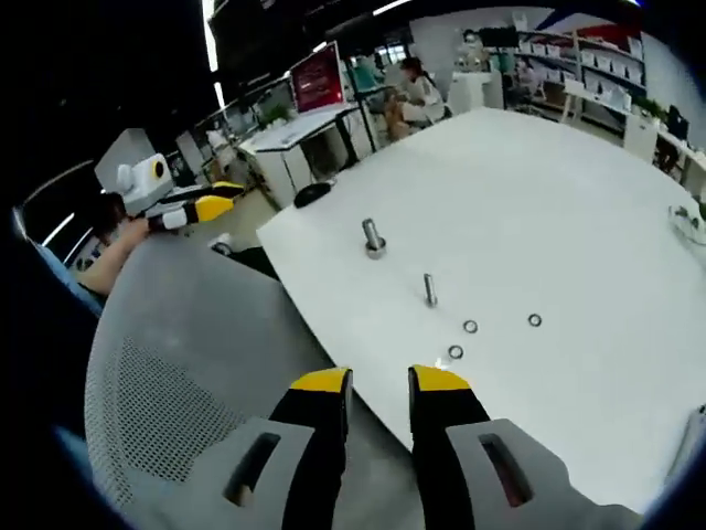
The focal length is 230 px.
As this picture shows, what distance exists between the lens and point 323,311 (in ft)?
1.146

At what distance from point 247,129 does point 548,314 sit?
17.722 feet

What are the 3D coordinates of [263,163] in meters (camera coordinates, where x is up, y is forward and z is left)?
(1.024, 2.032, 1.071)

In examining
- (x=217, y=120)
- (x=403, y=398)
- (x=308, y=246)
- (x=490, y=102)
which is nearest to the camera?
(x=403, y=398)

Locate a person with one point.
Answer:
(414, 89)

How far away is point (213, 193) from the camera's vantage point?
264 mm

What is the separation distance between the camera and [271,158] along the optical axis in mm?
2020

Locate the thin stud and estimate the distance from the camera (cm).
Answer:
(430, 289), 27.7 cm

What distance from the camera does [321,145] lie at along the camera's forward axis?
2.124m

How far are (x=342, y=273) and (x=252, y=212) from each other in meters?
2.981

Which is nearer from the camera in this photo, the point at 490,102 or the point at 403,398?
the point at 403,398

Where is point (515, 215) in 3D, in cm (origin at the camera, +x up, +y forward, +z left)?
(9.1, 36.2, -27.0)

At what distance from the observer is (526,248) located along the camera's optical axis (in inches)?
12.21

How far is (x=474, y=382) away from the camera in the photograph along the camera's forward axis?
21.8cm

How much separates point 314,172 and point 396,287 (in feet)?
7.264

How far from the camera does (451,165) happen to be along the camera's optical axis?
21.34 inches

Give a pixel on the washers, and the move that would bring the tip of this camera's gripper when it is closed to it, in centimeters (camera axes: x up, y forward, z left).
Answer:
(470, 327), offset (-2.2, 13.7, -11.5)

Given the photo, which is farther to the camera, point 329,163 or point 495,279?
point 329,163

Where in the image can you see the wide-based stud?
(373, 237)

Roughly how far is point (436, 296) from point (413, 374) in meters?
0.226

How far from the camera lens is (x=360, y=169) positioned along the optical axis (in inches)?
26.49
